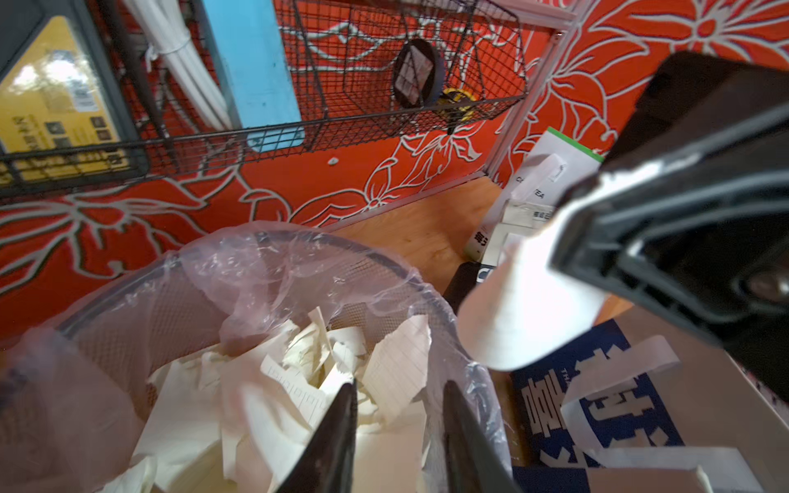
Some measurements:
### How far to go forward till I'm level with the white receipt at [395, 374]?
7.6 cm

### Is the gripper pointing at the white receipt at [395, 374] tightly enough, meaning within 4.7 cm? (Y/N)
N

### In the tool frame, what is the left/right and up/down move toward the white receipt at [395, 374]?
0.2 cm to the left; 8.5 cm down

